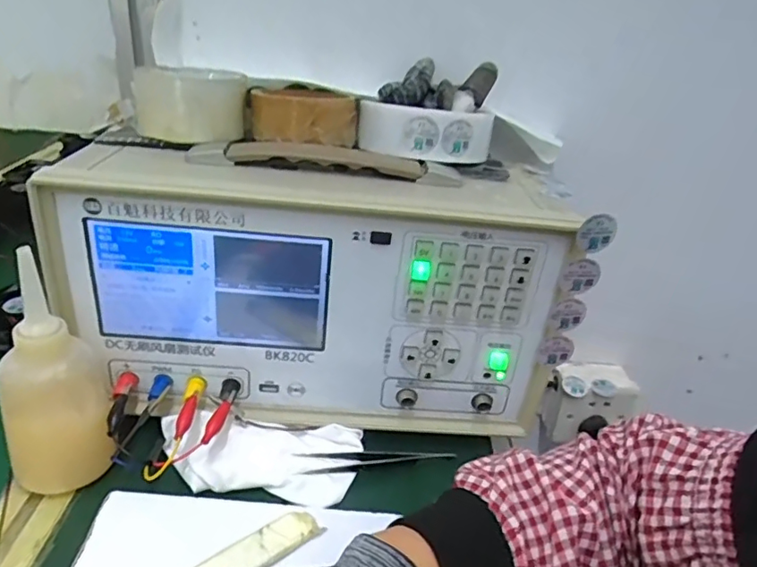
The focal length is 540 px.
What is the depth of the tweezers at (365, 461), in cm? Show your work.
Opposite edges: (305, 458), (451, 453)
Actual span parallel to the image plane ≈ 11.0 cm
Span in pixels = √((451 - 305)² + (458 - 453)²) = 146 px
Depth = focal length × actual span / span in pixels = 540 × 11.0 / 146 = 40.7 cm
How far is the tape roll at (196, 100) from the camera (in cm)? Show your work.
Opposite edges: (133, 101), (243, 110)
Actual span parallel to the image plane ≈ 8.6 cm
Span in pixels = √((243 - 133)² + (110 - 101)²) = 110 px
Depth = focal length × actual span / span in pixels = 540 × 8.6 / 110 = 42.2 cm
